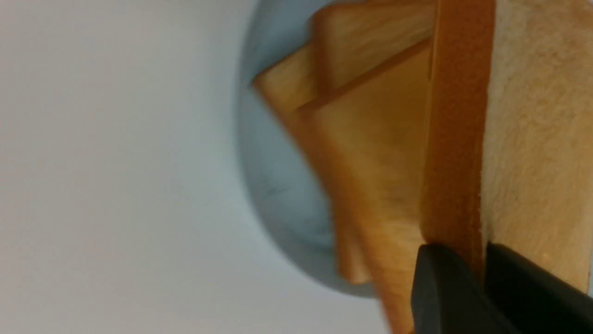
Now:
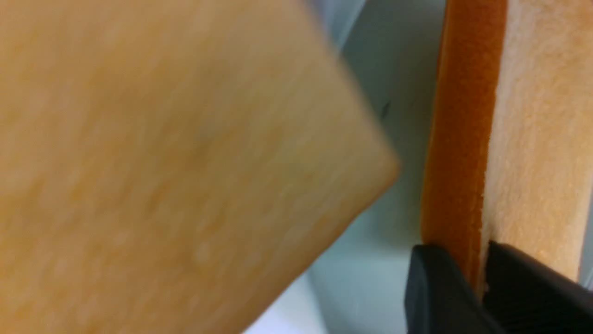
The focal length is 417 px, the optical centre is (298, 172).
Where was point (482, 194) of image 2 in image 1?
moved
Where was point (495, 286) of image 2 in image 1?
on the gripper
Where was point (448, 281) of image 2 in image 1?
on the gripper
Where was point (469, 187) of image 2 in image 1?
moved
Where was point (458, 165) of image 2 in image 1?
moved
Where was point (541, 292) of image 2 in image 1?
on the gripper
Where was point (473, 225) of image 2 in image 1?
moved
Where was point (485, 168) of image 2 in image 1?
moved
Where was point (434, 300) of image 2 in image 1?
on the gripper
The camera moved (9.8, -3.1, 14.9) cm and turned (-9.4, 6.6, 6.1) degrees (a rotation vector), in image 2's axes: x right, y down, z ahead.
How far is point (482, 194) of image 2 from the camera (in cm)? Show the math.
In image 1: it moved, so can't triangulate
Depth: about 10.0 cm
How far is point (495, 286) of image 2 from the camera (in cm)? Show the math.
In image 1: it moves with the camera, so can't triangulate
Depth: about 10.5 cm
